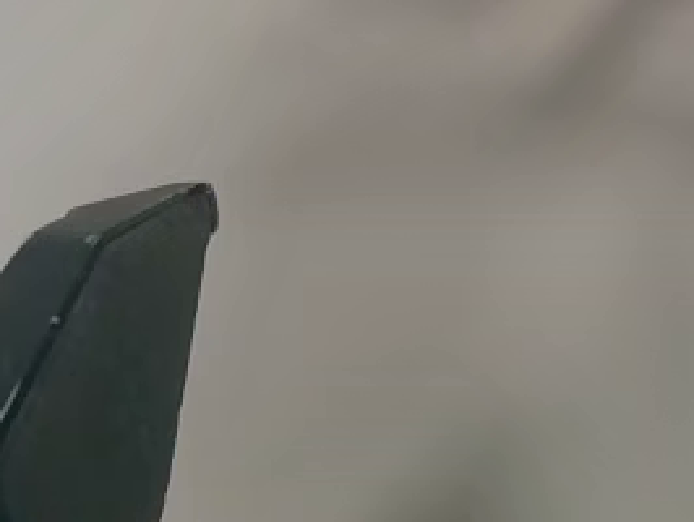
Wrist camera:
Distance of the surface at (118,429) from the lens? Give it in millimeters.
80
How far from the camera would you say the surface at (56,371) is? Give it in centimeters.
7.0
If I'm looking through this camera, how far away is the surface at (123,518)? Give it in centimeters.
8.2
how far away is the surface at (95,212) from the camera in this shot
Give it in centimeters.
9.0
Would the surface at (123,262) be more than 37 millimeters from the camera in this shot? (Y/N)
Y
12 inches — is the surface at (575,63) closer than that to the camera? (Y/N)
Y
